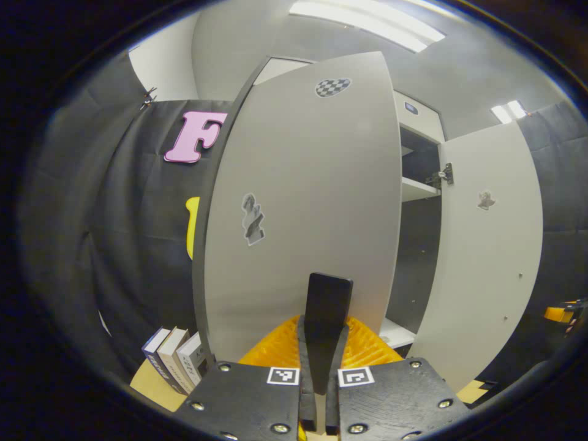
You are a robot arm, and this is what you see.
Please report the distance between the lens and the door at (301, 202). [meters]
0.151 m
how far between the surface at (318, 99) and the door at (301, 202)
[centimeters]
12.2 cm
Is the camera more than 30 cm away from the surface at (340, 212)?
Nope
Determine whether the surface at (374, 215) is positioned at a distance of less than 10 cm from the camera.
Nope
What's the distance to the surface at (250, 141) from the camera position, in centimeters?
17.1 cm
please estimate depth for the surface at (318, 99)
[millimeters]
159 mm
